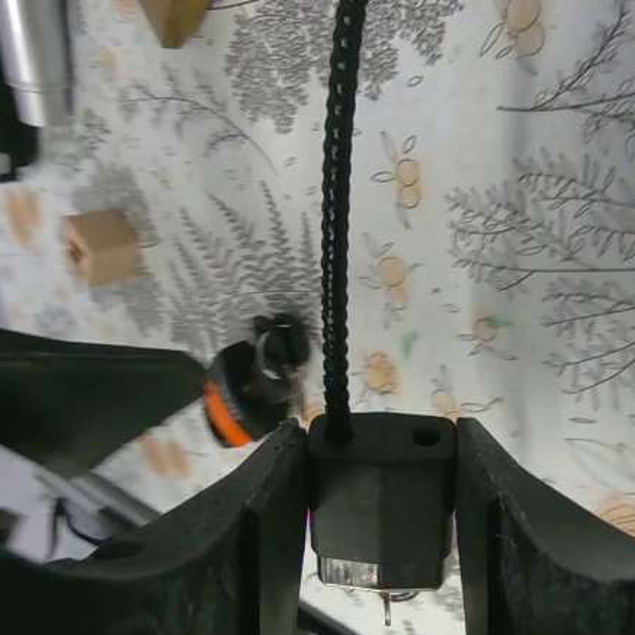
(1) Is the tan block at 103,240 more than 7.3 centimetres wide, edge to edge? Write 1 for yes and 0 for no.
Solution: 0
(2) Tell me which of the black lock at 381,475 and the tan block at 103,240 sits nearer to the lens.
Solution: The black lock.
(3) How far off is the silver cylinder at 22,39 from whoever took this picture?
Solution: Around 32.3 centimetres.
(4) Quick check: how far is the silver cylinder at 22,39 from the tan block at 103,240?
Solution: Around 10.8 centimetres.
